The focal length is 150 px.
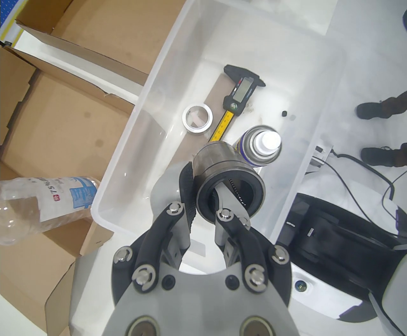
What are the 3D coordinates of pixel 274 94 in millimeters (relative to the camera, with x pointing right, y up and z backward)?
(126, 136, -252)

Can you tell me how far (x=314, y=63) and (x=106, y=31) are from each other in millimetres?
363

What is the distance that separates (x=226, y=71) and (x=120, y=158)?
0.217 meters

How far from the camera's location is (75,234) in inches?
8.92

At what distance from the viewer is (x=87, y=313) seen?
0.857 ft

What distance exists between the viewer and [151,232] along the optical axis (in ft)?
0.267

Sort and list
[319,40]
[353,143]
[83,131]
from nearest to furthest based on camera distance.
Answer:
[319,40] → [83,131] → [353,143]

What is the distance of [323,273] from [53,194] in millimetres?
907

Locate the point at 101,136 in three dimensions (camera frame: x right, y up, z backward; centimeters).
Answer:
(-17.6, 6.8, -26.4)

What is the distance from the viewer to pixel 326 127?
0.920 meters

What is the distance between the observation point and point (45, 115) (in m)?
0.269

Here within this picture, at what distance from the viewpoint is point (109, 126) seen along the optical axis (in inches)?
10.37

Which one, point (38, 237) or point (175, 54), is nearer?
point (175, 54)

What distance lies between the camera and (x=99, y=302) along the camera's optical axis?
0.260 meters

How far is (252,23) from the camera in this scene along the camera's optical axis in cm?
17.6

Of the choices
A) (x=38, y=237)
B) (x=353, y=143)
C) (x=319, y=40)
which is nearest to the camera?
(x=319, y=40)

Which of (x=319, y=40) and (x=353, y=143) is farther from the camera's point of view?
(x=353, y=143)

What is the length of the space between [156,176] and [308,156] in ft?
0.707

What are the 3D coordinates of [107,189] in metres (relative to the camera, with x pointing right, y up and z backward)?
(-0.103, -0.016, -0.165)

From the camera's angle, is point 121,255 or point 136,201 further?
point 136,201

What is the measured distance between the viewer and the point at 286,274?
0.212 ft

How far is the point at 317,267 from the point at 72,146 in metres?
0.923

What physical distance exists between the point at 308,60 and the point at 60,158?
0.429 m
